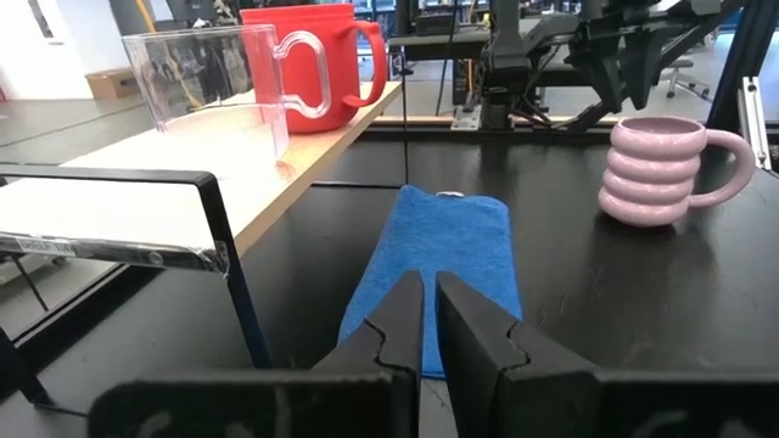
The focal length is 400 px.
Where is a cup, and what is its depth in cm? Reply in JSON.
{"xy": [207, 71], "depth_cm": 18.2}
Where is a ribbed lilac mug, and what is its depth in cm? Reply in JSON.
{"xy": [659, 144], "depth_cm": 38.8}
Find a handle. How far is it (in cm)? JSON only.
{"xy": [723, 139], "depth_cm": 39.7}
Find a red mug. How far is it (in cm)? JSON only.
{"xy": [325, 20], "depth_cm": 28.3}
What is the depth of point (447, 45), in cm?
111.3
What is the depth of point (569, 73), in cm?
106.0
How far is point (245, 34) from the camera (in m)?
0.186
